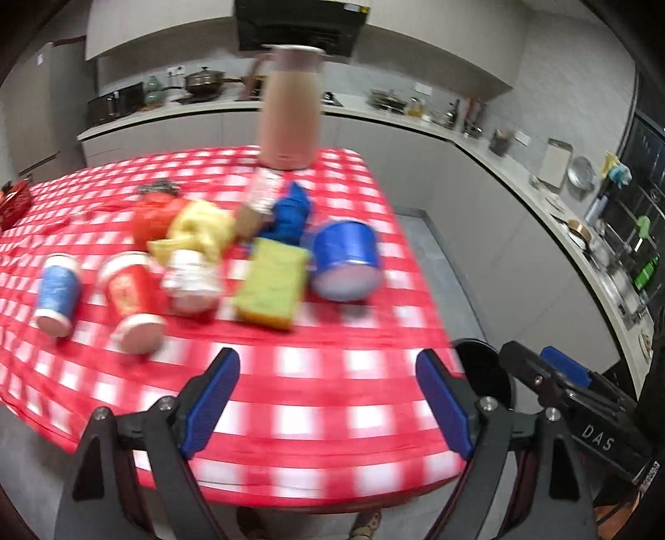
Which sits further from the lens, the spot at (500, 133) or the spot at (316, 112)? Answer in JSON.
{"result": "spot at (500, 133)"}
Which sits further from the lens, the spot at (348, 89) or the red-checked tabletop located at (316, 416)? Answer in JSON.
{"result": "spot at (348, 89)"}
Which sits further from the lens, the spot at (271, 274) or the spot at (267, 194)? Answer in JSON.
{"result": "spot at (267, 194)"}
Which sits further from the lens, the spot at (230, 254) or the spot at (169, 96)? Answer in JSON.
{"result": "spot at (169, 96)"}
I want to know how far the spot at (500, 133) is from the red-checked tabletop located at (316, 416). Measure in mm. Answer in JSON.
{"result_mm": 2350}
